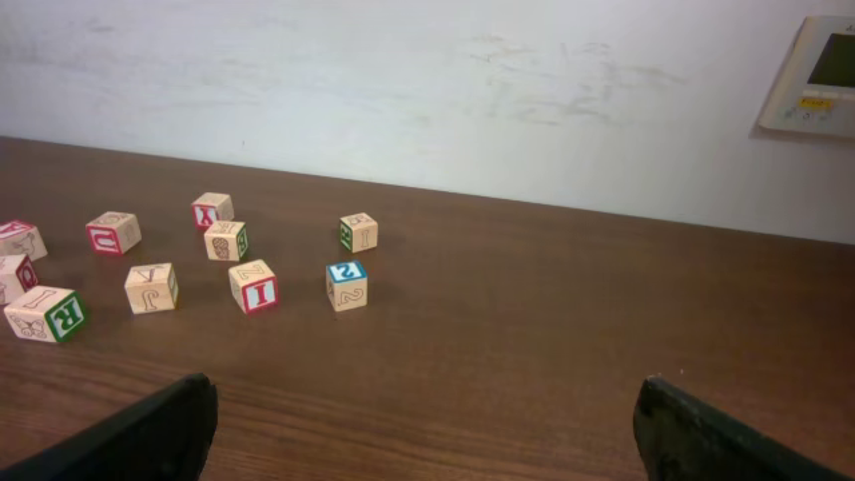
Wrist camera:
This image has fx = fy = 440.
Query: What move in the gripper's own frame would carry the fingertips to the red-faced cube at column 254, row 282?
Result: Left: 14.3 cm, down: 11.2 cm and forward: 24.1 cm.
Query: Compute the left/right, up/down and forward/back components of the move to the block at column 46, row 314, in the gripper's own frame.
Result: Left: 27.5 cm, down: 10.8 cm and forward: 18.6 cm.
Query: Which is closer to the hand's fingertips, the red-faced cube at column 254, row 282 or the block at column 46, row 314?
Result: The red-faced cube.
